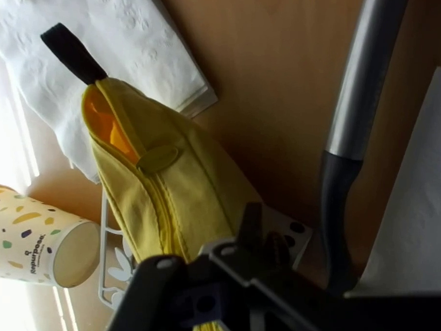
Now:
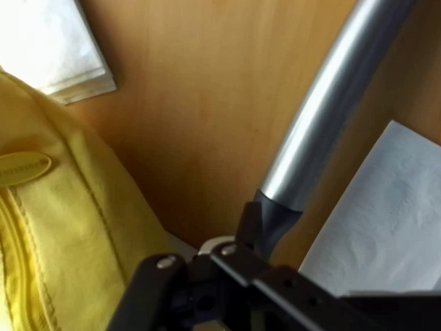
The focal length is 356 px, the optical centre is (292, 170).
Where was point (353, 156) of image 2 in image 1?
[409, 109]
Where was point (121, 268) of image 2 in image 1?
[228, 220]
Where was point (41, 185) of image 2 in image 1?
[173, 167]
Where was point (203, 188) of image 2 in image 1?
[290, 164]
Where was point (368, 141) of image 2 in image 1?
[420, 92]
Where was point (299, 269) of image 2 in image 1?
[383, 225]
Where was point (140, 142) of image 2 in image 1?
[239, 136]
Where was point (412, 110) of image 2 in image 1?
out of view
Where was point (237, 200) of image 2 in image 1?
[318, 170]
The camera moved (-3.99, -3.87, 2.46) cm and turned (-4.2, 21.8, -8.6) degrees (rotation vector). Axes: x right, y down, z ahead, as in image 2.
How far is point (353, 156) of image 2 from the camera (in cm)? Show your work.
In image 1: (409, 109)
Lens distortion: small
Without the rotation = (409, 109) rotated by (4.2, -21.8, 8.6) degrees = (280, 93)
Disparity in x = 280 − 353 = -73 px
Pixels from centre = 280 − 292 = -12 px
Depth = (focal length × move right − pixels from centre × move ahead) / disparity = (356 × (-3.99) − (-12) × 2.46) / (-73) = (-1420.44 − (-29.52)) / (-73) = -1390.92 / (-73) = 19.1 cm
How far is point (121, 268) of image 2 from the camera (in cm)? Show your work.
In image 1: (228, 220)
Lens distortion: small
Without the rotation = (228, 220) rotated by (4.2, -21.8, 8.6) degrees = (65, 176)
Disparity in y = 176 − 268 = -92 px
Pixels from centre = 176 − 170 = 6 px
Depth = (focal length × move down − pixels from centre × move ahead) / disparity = (356 × (-3.87) − 6 × 2.46) / (-92) = (-1377.72 − 14.76) / (-92) = -1392.48 / (-92) = 15.1 cm
